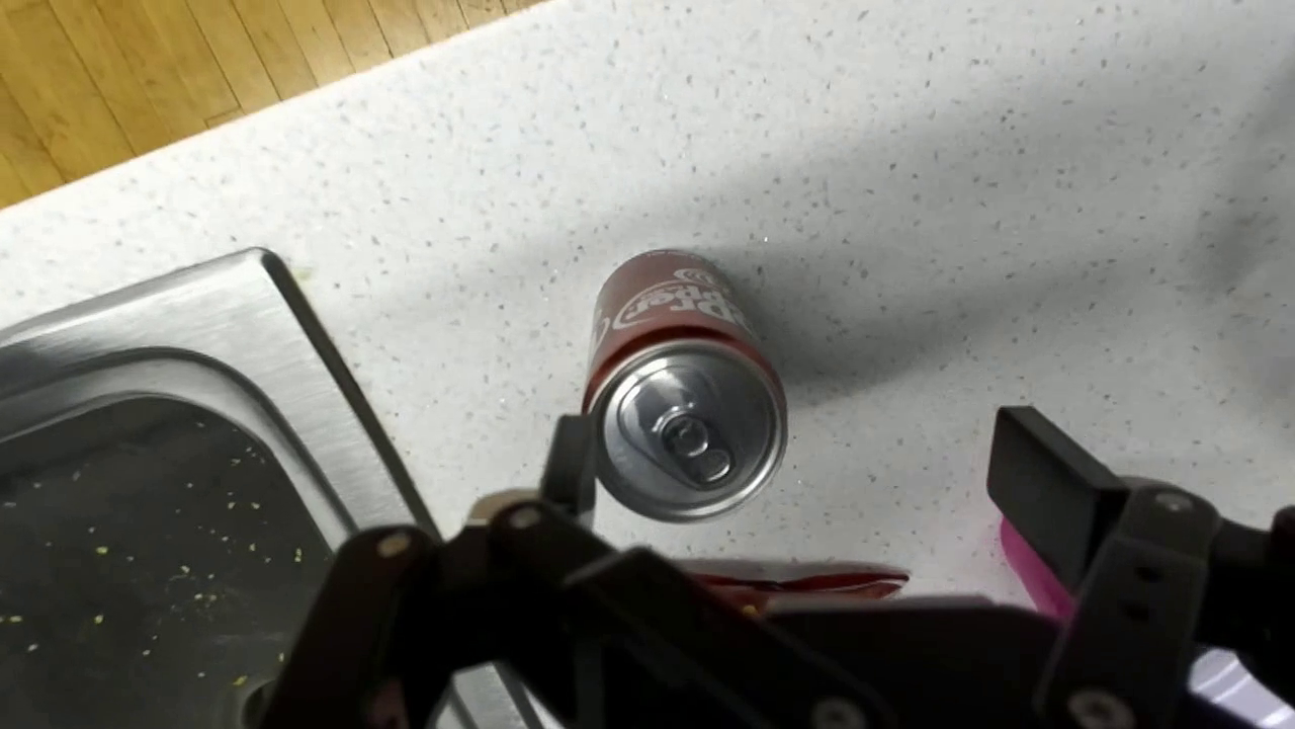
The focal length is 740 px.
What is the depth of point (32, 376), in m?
0.28
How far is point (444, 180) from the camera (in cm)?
26.4
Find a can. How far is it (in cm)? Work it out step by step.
Pixel: (685, 401)
Edge pixels: (583, 405), (770, 364)
Span in the image = sqrt((770 - 583)**2 + (405 - 364)**2) = 191 px
Physical span ~ 4.9 cm
Depth = focal length * physical span / span in the image = 740 * 4.9 / 191 = 19.0 cm
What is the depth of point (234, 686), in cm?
35.4
